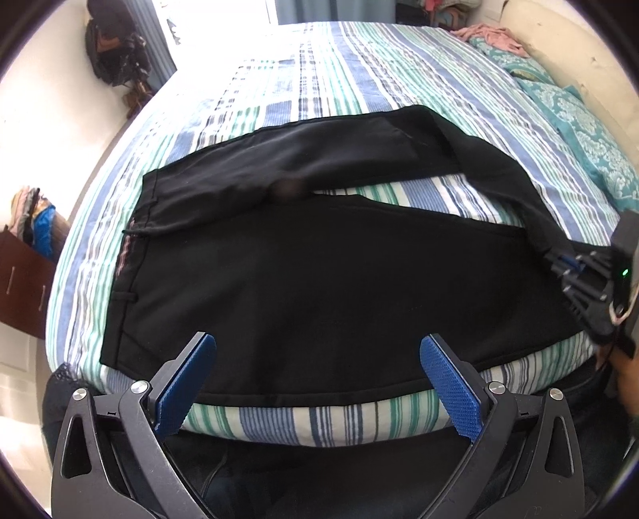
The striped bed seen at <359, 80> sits 47.7 centimetres from the camera.
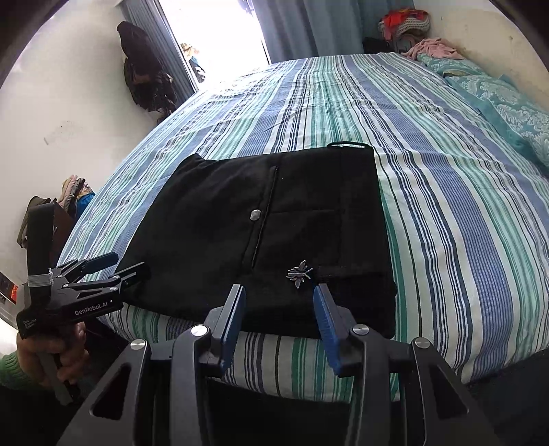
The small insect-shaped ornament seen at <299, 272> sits 14.6 centimetres from the camera.
